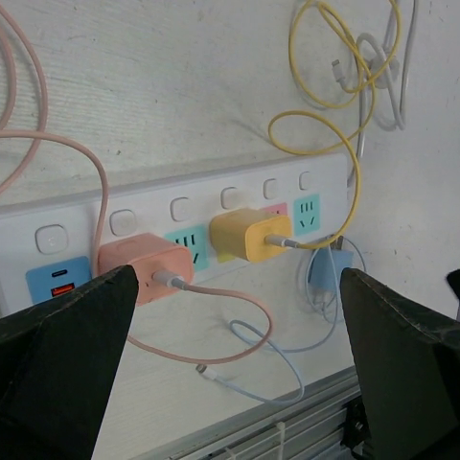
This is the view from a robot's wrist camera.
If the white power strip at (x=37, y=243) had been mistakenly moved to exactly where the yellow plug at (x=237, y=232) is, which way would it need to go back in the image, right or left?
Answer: Left
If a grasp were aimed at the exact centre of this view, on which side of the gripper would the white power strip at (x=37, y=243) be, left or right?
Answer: Left
